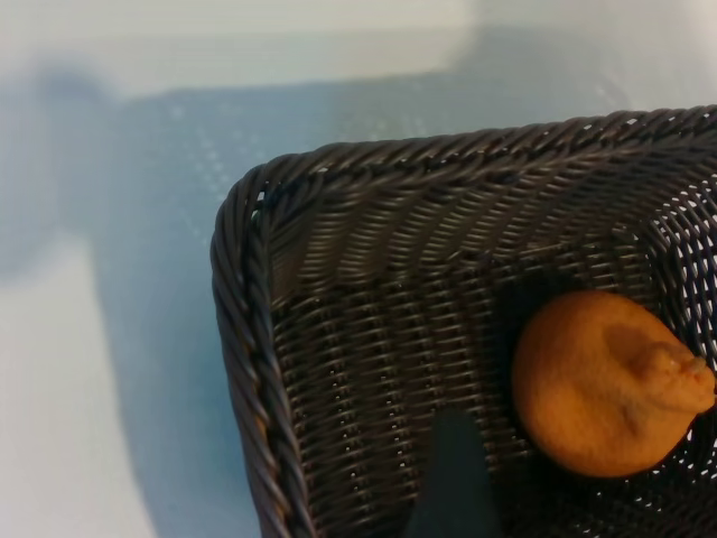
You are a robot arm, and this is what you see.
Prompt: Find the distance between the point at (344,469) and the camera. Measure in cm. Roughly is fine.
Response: 21 cm.

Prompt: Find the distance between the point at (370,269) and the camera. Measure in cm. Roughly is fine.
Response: 22 cm.

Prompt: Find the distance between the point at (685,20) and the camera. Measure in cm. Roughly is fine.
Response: 31 cm.

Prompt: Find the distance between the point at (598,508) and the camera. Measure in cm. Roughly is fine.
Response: 24 cm.

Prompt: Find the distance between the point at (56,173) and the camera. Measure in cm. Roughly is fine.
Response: 20 cm.

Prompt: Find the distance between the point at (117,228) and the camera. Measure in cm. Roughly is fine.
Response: 21 cm.

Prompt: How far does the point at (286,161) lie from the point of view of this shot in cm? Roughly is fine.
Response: 15 cm.

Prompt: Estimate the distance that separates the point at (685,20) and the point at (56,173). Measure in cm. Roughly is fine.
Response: 31 cm.

